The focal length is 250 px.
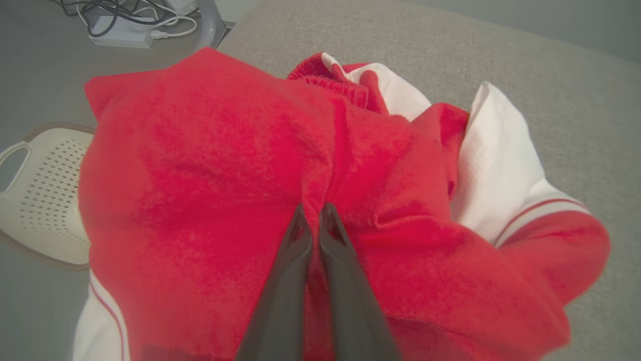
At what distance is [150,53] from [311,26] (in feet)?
2.26

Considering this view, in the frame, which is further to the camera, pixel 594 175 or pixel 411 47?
pixel 411 47

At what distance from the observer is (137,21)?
2.314ft

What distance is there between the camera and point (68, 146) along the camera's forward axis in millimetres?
509

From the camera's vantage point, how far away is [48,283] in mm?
470

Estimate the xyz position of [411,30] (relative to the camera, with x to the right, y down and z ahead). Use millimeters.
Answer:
(94, -147, 249)

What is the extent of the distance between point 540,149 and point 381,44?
0.16m

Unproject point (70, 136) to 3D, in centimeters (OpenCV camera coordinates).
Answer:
(-51.3, -8.2, 48.9)

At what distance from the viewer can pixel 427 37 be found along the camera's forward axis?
0.799 feet

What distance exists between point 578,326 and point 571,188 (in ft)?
0.31

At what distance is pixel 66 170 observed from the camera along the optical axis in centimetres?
51.9

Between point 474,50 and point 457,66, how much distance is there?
0.03 meters

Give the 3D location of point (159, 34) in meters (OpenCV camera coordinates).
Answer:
(-0.474, -0.418, 0.713)

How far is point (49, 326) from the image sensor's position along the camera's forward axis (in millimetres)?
444

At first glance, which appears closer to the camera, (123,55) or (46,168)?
(46,168)

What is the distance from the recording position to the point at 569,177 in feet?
0.59

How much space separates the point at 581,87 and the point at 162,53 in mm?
885

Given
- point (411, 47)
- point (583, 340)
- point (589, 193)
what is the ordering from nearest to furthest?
point (583, 340)
point (589, 193)
point (411, 47)

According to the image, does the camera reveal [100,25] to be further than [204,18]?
Yes

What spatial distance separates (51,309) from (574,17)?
1081 millimetres

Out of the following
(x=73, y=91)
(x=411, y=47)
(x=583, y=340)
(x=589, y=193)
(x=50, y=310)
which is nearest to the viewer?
(x=583, y=340)

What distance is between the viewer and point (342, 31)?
247mm

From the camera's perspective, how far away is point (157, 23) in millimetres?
715
